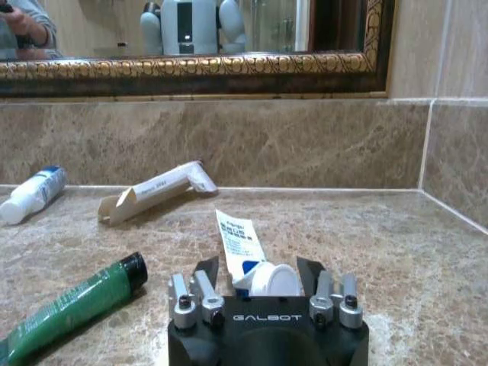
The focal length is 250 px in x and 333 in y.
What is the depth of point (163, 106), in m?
0.452
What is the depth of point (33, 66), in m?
0.442
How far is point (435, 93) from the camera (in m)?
0.422
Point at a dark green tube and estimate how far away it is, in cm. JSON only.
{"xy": [76, 301], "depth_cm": 19.1}
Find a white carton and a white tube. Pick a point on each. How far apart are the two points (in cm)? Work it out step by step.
White carton: pixel (157, 191), depth ≈ 35.9 cm
White tube: pixel (31, 194), depth ≈ 37.0 cm
Offset across the image ≈ 19.3 cm
Depth offset = 37.0 − 35.9 = 1.1 cm
Total distance = √(offset across the image² + depth offset²) = √(19.3² + 1.1²) = 19.3 cm
